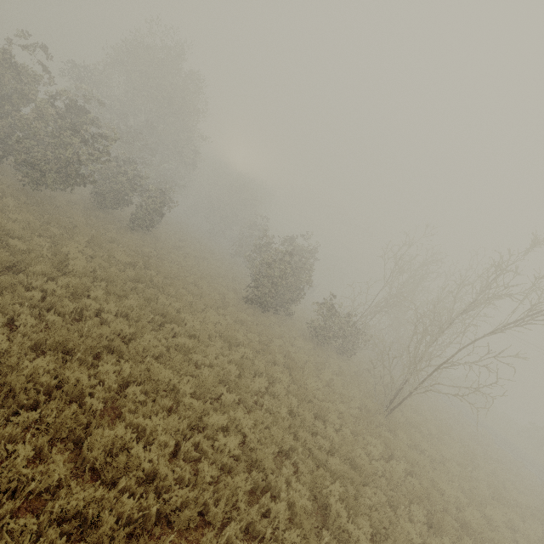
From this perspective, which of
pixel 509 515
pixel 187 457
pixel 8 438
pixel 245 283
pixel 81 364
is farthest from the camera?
pixel 245 283

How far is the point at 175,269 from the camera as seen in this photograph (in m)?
17.2

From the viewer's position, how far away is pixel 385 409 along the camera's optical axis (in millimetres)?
13922

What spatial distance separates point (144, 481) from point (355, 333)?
17.2m

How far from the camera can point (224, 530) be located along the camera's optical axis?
186 inches

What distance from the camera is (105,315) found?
8.52 metres

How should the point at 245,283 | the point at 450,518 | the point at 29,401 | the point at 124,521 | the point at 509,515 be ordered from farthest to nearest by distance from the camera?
the point at 245,283 > the point at 509,515 > the point at 450,518 > the point at 29,401 > the point at 124,521

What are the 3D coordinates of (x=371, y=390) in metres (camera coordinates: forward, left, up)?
(17.14, -6.29, -7.47)

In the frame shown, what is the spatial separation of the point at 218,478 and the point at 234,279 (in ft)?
65.1

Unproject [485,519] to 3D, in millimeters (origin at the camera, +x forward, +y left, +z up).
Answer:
(10078, -7921, -9181)

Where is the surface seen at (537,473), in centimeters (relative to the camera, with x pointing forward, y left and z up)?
(2089, -2040, -1550)

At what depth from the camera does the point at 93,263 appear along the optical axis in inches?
446

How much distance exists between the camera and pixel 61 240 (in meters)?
11.7

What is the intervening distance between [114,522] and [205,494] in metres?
1.55

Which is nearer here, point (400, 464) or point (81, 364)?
point (81, 364)

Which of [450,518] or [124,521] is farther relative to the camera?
[450,518]

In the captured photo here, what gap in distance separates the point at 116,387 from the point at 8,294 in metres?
3.83

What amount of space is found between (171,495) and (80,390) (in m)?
2.83

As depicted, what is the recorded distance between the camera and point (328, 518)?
255 inches

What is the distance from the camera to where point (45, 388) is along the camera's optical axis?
5.39 metres

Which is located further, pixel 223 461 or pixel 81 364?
pixel 81 364

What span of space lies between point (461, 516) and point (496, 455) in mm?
13269
